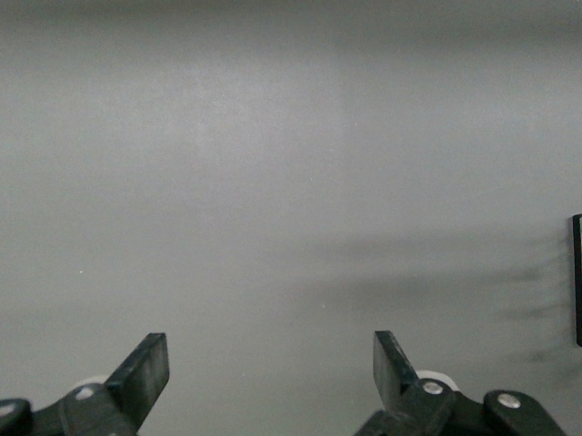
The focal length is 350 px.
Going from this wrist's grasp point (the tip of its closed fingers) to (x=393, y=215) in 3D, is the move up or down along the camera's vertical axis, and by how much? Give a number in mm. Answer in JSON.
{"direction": "up", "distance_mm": 72}

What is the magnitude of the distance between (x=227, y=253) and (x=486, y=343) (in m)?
0.45

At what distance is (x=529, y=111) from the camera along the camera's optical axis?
20.71 inches

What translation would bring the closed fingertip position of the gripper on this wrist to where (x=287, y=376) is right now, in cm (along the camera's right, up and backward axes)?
(0.0, -20.0, -43.0)

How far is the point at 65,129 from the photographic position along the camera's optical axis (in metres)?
0.53

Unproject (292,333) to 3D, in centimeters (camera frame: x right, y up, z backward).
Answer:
(-0.2, -18.5, -58.3)

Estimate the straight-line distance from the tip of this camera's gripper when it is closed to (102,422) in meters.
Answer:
0.09

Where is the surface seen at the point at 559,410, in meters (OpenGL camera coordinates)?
(0.455, -0.323, -0.600)

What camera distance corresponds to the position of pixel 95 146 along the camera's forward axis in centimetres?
53.8

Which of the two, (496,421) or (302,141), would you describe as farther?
(302,141)

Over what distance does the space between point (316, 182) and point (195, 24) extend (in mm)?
291

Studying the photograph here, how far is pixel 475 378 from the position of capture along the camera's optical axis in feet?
1.94

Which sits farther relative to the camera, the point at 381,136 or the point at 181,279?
the point at 181,279

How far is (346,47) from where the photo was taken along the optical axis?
0.51 metres

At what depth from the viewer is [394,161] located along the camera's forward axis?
0.54 metres

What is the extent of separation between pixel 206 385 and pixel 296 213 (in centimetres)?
33.3

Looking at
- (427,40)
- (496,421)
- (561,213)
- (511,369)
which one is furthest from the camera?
(511,369)

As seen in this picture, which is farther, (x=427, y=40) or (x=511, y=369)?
(x=511, y=369)

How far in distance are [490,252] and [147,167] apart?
0.56 m

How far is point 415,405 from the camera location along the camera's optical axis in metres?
0.10

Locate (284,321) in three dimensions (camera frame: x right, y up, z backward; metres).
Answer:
(-0.016, -0.163, -0.579)

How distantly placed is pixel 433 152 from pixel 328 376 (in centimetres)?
40.3

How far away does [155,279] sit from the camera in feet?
1.87

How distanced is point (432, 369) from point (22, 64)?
80.3cm

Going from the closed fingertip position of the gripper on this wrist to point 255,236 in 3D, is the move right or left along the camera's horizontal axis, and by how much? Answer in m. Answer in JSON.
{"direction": "left", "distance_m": 0.049}

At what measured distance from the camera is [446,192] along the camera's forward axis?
545 mm

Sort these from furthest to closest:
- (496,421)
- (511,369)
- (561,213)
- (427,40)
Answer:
(511,369) > (561,213) > (427,40) > (496,421)
